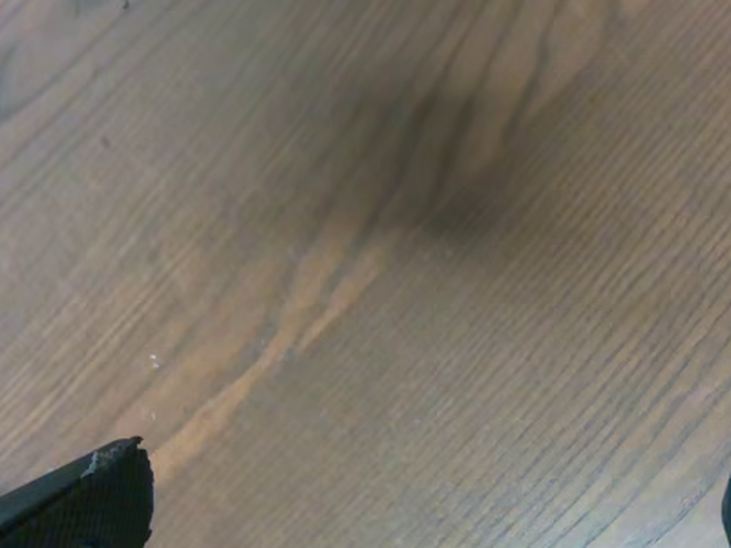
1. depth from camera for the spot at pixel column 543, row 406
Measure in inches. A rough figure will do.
That's 10 inches.
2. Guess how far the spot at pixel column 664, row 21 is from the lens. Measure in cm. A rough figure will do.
26 centimetres or so.
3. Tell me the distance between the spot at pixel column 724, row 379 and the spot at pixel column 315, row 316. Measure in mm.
They're about 185 millimetres apart.
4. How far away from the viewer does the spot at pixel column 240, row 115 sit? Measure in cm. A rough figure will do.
The depth is 33 centimetres.
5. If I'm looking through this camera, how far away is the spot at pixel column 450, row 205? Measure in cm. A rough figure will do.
The spot at pixel column 450, row 205 sits about 28 centimetres away.
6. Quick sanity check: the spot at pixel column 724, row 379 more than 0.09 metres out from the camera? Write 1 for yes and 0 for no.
1
